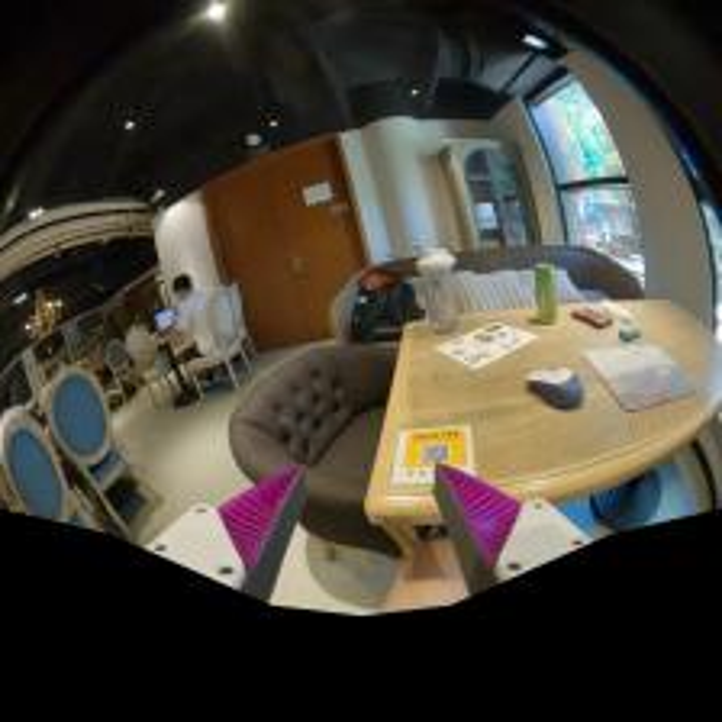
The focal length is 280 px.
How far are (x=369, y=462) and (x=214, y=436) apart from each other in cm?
162.9

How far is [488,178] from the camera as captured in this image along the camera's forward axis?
2.241 meters

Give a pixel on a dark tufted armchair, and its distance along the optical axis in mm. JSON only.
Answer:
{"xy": [307, 401], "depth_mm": 839}

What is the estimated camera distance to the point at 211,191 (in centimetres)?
289.7

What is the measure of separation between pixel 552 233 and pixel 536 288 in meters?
2.401

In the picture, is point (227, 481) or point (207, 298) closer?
point (227, 481)

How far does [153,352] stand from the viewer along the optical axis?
2.568 metres

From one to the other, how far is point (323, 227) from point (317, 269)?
516 millimetres

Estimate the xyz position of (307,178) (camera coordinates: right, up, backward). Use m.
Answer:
(-0.646, 2.179, -2.834)

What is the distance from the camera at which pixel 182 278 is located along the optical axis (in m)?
2.237

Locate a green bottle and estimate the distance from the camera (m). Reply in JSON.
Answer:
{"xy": [546, 291], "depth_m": 0.588}

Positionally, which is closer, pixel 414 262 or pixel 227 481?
pixel 227 481

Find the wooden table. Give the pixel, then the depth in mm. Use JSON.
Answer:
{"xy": [485, 404], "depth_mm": 409}

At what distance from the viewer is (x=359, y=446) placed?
788mm

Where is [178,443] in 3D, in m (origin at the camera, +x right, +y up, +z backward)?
(-1.474, -0.668, -1.851)

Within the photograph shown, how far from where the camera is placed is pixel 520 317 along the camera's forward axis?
0.693m

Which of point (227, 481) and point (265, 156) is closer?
point (227, 481)

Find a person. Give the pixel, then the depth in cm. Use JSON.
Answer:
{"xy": [185, 311], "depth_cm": 221.7}

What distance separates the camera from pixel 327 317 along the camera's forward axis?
3.418 m

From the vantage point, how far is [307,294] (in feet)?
10.939

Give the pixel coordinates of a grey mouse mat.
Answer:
[643, 375]

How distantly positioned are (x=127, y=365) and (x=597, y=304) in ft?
16.425
